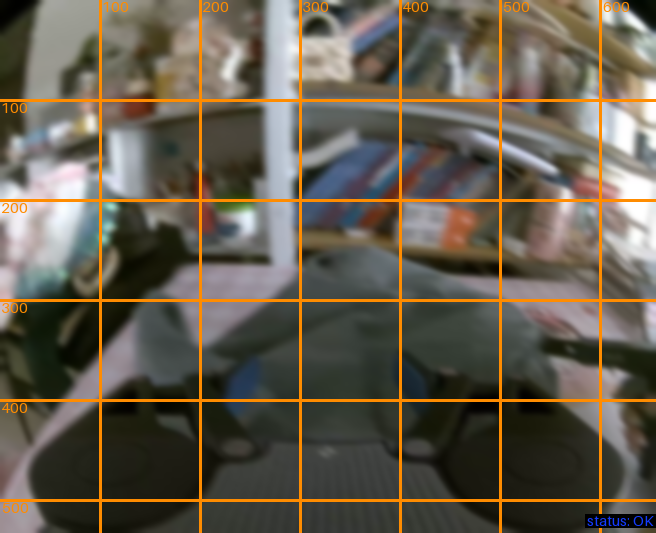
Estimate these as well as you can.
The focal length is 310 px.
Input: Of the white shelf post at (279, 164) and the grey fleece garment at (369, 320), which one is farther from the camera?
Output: The white shelf post.
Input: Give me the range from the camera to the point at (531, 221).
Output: 537 mm.
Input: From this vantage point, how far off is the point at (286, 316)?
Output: 302 mm.
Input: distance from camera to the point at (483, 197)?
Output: 565 mm.
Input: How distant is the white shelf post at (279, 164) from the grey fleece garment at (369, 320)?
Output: 314 mm.
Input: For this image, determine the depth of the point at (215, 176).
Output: 671 mm.
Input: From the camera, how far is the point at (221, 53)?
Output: 372 mm.
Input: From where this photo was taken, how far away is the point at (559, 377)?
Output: 291 mm.
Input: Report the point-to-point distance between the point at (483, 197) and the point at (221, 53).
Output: 568 mm.
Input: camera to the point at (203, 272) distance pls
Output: 524 mm.
